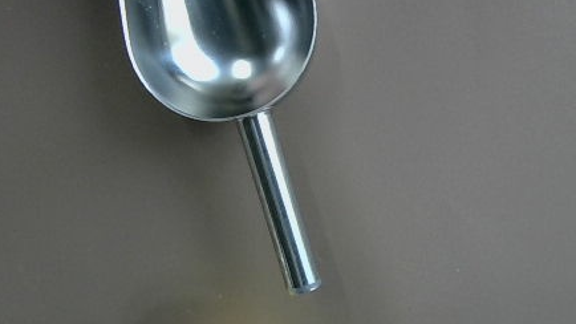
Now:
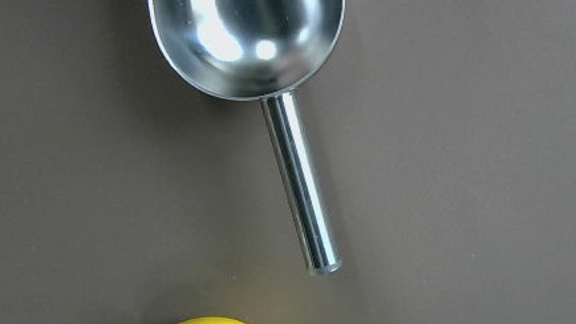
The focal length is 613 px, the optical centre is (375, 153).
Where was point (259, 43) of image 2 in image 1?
[235, 62]
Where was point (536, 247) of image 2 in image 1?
[522, 261]
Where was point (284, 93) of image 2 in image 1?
[259, 113]
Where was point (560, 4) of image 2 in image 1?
[537, 17]
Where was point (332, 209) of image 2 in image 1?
[315, 226]
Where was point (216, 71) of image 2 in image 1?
[192, 91]
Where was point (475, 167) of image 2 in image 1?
[457, 182]
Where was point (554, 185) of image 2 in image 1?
[537, 198]
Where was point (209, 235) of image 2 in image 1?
[193, 254]
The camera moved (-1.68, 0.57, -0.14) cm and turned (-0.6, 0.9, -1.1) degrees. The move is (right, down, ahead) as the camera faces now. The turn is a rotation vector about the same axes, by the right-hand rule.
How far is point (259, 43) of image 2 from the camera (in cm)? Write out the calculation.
Same point in image 1: (235, 62)
Lens distortion: small
Without the rotation = (235, 62) rotated by (0.6, -0.9, 1.1) degrees = (226, 52)
Shift in x = 226 - 259 = -33 px
Pixels from centre = 226 - 375 = -149 px
Depth = (focal length * move right - pixels from centre * move ahead) / shift = (613 * (-1.68) - (-149) * (-0.14)) / (-33) = (-1029.84 - 20.86) / (-33) = -1050.7 / (-33) = 31.8 cm
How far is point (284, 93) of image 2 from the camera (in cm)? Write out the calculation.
Same point in image 1: (259, 113)
Lens distortion: small
Without the rotation = (259, 113) rotated by (0.6, -0.9, 1.1) degrees = (250, 104)
Shift in x = 250 - 284 = -34 px
Pixels from centre = 250 - 375 = -125 px
Depth = (focal length * move right - pixels from centre * move ahead) / shift = (613 * (-1.68) - (-125) * (-0.14)) / (-34) = (-1029.84 - 17.5) / (-34) = -1047.34 / (-34) = 30.8 cm
